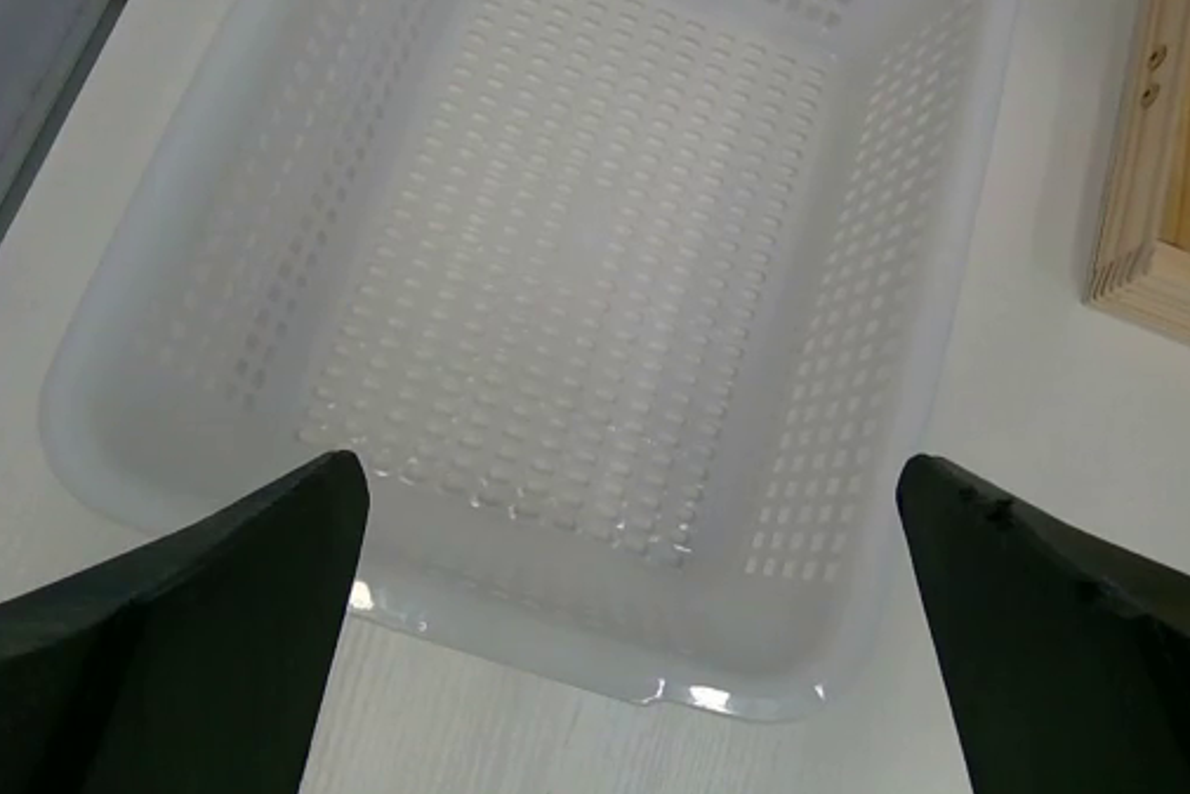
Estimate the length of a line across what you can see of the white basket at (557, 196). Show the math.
True size ~ 26.2 cm
Opposite edges: (196, 79), (948, 319)
Size in pixels = sqrt((948 - 196)**2 + (319 - 79)**2) = 789 px
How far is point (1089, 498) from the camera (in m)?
0.42
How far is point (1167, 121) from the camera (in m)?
0.43
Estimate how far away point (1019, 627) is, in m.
0.11
